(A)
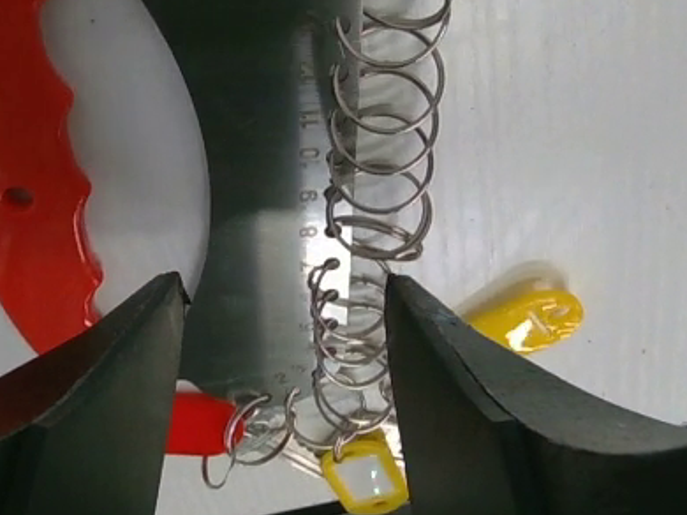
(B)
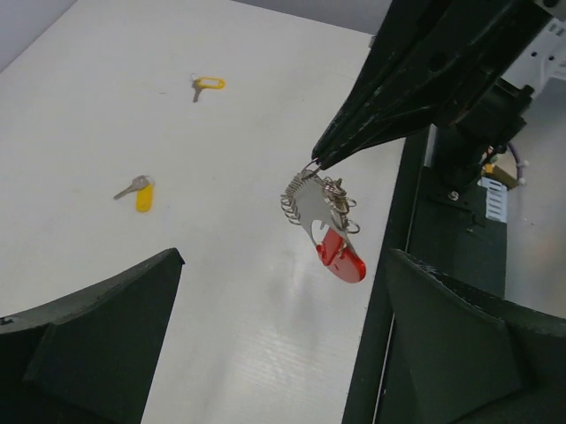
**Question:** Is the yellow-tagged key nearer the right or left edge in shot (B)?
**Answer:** left

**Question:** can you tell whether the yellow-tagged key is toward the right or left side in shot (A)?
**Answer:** right

